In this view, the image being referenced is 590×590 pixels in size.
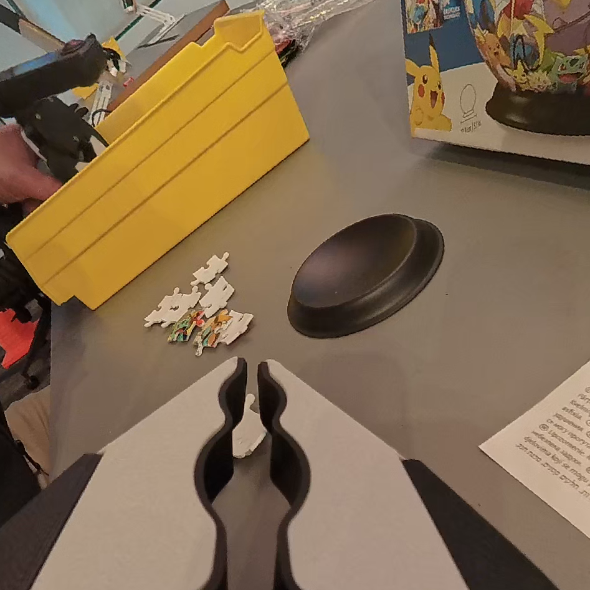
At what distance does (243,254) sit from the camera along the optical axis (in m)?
0.402

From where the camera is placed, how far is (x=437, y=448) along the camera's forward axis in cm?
18.3

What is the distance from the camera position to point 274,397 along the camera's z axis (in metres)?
0.116

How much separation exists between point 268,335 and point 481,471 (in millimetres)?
159

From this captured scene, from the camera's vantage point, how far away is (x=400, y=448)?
191 millimetres

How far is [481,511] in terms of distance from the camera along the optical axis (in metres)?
0.156

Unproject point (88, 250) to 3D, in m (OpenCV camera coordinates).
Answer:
(-0.191, -0.036, 0.470)

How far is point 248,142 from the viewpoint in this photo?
0.487 m

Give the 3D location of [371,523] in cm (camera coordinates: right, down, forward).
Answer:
(1.3, 3.7, 7.6)

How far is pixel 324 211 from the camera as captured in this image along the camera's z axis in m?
0.385

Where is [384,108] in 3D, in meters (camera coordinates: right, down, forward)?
(0.070, -0.142, 0.464)

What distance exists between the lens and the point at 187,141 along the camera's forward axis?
1.529 ft

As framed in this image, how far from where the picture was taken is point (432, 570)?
0.068 metres
